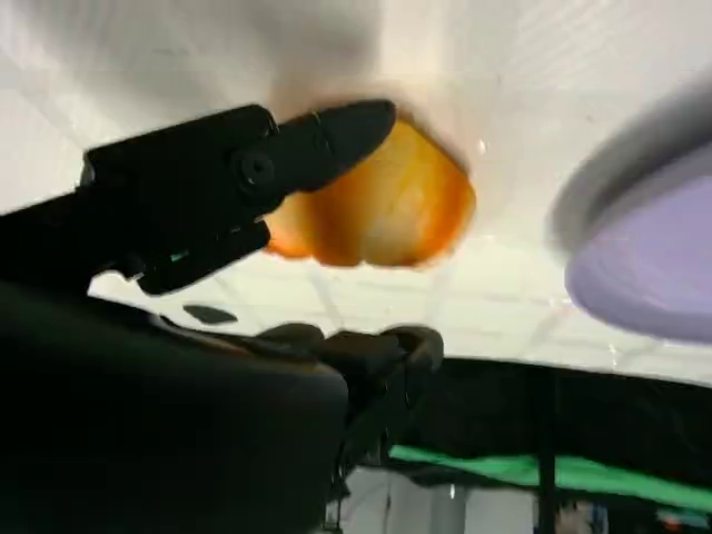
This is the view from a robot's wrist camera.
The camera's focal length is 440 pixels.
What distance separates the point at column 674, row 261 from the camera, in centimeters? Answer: ~20.9 cm
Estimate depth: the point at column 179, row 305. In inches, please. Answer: ~17.1 in
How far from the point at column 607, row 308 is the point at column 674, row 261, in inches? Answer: ~1.5 in
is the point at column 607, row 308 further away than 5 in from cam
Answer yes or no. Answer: Yes
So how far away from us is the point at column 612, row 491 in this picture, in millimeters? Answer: ~789 mm
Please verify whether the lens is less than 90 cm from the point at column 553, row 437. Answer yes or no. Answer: Yes
